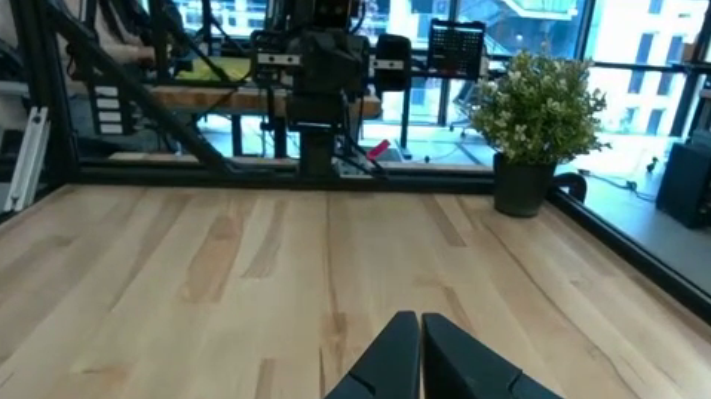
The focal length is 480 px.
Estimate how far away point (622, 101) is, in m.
3.716
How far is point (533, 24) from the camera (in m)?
3.622
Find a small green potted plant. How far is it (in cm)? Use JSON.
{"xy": [536, 111], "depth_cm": 59.6}
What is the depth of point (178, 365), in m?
0.352
